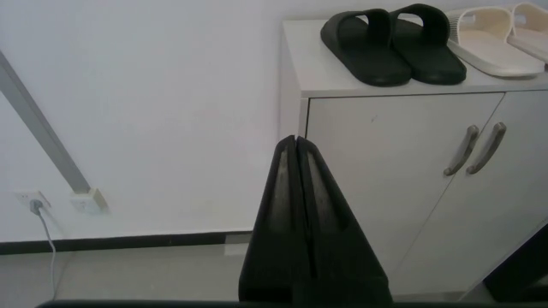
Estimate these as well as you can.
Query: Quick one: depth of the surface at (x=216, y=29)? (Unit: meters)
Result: 0.459 m
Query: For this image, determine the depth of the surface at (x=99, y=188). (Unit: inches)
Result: 26.6 in
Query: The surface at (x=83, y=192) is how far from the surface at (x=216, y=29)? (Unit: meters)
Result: 0.504 m
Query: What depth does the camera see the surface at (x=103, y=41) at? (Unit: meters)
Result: 0.458 m
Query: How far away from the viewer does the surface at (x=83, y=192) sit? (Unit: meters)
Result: 0.664 m
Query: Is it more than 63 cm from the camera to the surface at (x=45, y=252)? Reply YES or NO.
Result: YES
